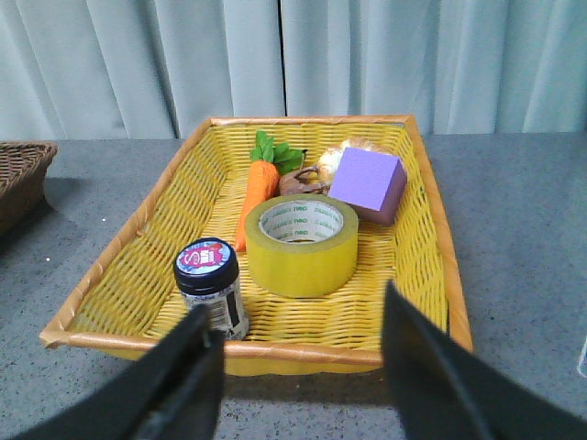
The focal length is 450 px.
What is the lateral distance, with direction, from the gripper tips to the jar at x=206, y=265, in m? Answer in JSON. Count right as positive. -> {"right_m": -0.066}
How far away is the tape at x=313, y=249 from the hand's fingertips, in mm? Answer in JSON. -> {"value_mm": 278}
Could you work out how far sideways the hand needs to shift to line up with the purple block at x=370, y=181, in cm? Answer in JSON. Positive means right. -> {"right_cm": 7.6}
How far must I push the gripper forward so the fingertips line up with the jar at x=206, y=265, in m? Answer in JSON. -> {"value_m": 0.197}
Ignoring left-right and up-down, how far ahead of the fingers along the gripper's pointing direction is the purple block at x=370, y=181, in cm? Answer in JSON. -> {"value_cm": 34.5}
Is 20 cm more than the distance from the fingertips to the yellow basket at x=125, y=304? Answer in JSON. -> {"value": false}
